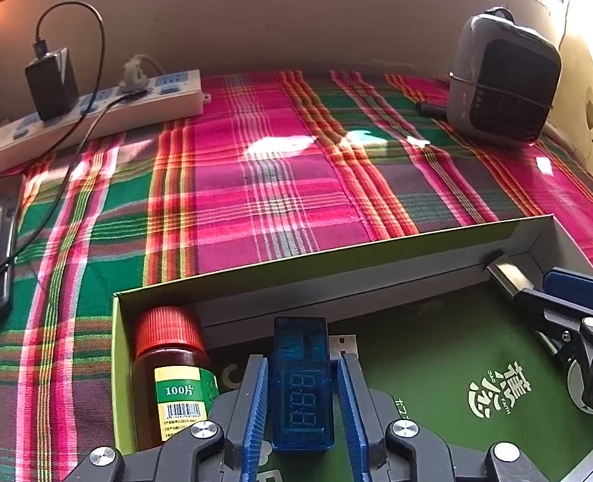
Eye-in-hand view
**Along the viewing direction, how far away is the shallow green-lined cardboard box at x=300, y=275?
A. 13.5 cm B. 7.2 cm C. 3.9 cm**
A. 13.5 cm

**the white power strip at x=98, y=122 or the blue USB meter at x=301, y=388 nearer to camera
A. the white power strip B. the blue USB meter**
B. the blue USB meter

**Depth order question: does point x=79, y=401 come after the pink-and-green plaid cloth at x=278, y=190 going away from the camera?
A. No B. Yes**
A. No

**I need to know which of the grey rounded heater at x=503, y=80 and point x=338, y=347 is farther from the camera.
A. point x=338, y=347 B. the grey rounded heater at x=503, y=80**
B. the grey rounded heater at x=503, y=80

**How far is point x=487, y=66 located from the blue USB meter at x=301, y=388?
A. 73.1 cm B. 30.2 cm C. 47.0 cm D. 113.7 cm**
B. 30.2 cm

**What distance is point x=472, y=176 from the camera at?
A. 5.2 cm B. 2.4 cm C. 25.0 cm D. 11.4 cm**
C. 25.0 cm

